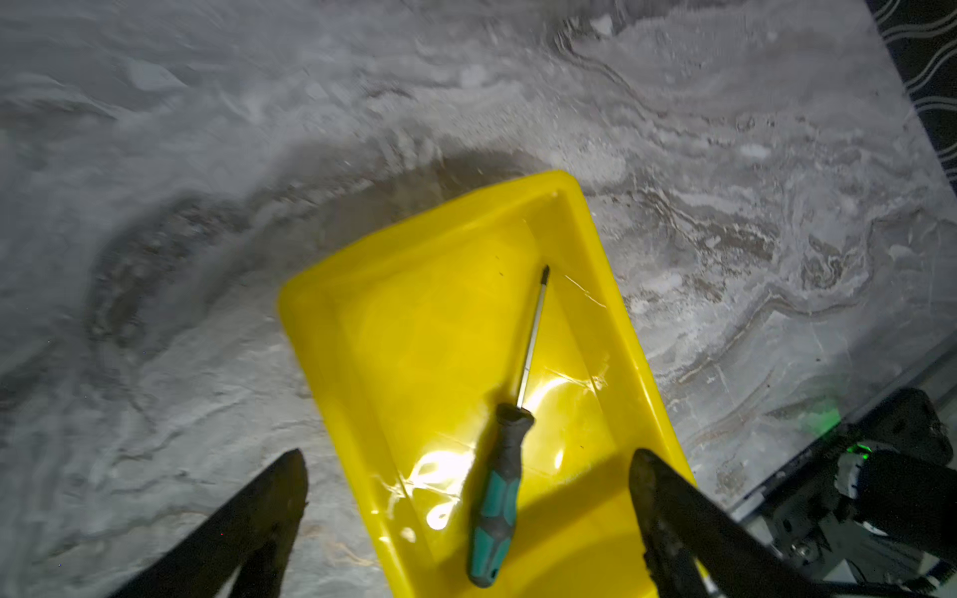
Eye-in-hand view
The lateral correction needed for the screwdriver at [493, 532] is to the right.
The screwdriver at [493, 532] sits 209 millimetres from the camera.
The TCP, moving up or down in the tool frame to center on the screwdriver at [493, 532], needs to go 133 millimetres down.
